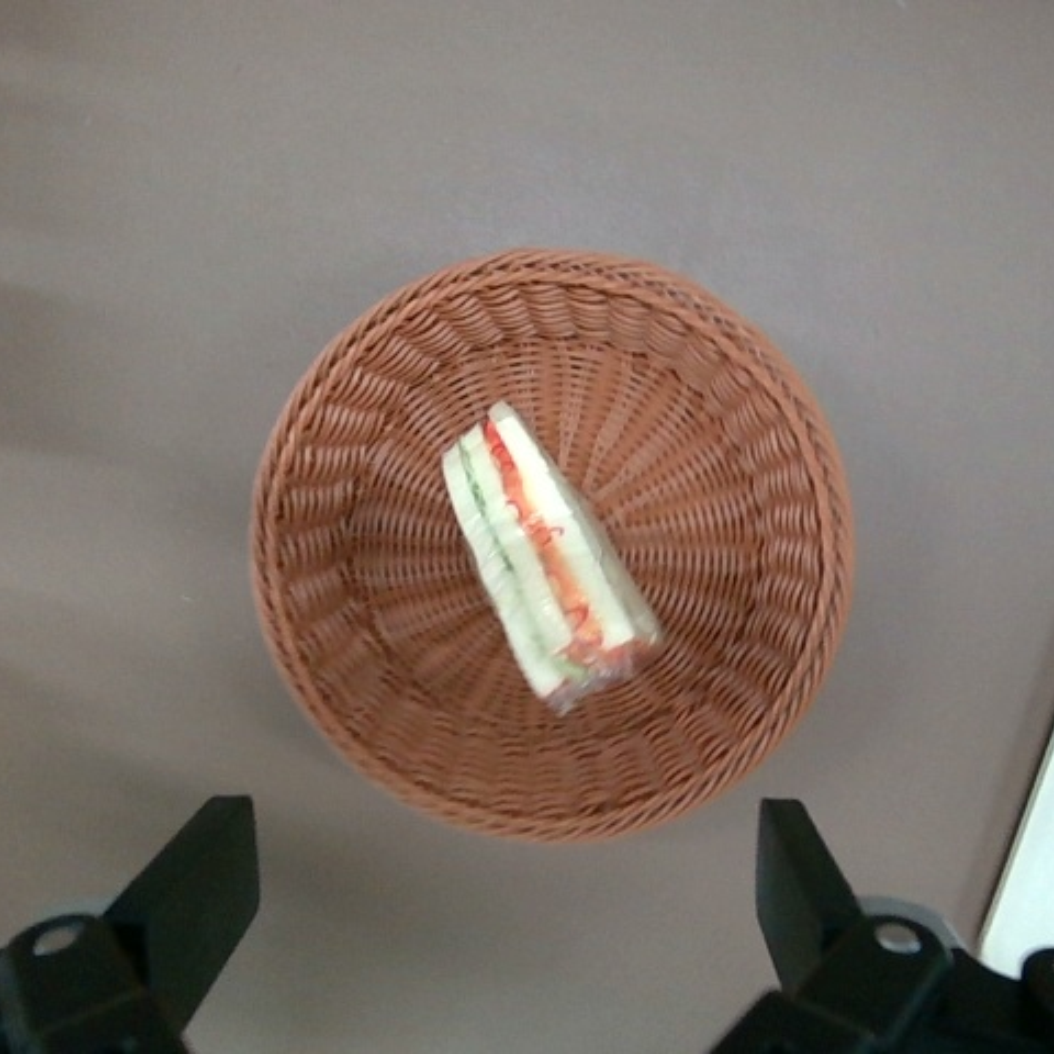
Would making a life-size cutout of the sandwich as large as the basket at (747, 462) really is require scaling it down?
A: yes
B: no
B
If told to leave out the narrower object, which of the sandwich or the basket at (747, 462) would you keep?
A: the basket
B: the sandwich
A
